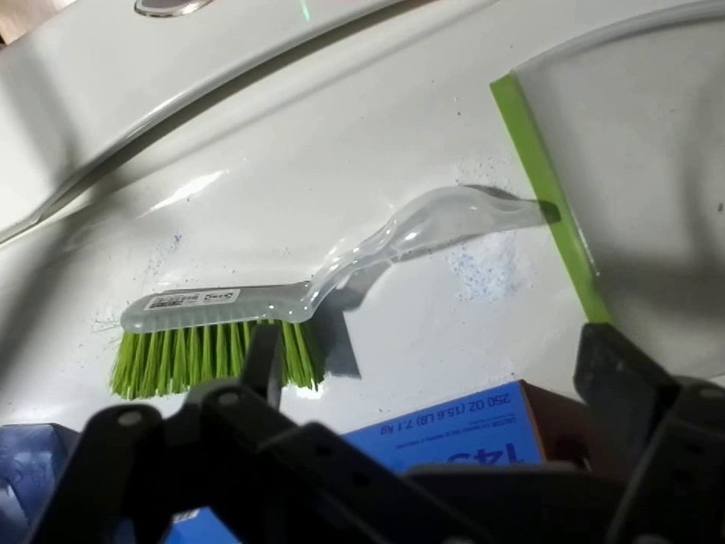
* **distance camera to the bristles near (196, 362):** 13.2 inches
* **the dustpan near (655, 188) / the bristles near (196, 362) distance:** 10.9 inches
* **distance from camera to the dustpan near (655, 188):** 11.8 inches
* **3D distance between pixel (541, 134) and pixel (309, 430):** 9.6 inches
* **the small brush near (285, 301) depth (from camera):** 12.4 inches
* **measured depth of pixel (353, 263):** 12.5 inches
* **pixel (58, 501) depth:** 3.3 inches
* **pixel (476, 254) depth from viewpoint:** 12.7 inches
